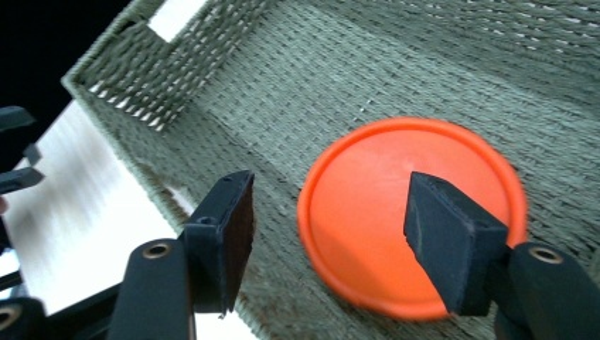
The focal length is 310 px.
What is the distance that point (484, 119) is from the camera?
23.7cm

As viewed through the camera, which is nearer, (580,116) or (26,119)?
(580,116)

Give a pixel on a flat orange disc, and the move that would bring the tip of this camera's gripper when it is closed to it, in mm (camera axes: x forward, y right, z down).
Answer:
(396, 213), offset (103, 59, 24)

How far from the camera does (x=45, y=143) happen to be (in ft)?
1.587

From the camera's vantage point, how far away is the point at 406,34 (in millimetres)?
288

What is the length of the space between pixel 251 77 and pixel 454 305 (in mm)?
319

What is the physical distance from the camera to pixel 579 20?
0.646 feet

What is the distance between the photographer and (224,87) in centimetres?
35.6

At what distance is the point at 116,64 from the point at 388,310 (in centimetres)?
31.3

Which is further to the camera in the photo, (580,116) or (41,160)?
(41,160)

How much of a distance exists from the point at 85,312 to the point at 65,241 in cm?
41.3

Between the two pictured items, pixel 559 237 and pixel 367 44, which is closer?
pixel 559 237

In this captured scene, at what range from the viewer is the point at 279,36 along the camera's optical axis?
0.352 metres

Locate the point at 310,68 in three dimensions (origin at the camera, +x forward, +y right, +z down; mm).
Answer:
(319, 11, -105)

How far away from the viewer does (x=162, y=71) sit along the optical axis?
323 mm

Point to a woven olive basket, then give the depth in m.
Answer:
[234, 78], 0.355 m

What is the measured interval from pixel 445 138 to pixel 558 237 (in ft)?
0.306

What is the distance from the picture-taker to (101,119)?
0.233m

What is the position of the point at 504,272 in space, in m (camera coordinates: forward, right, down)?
(0.066, 0.044, 0.022)
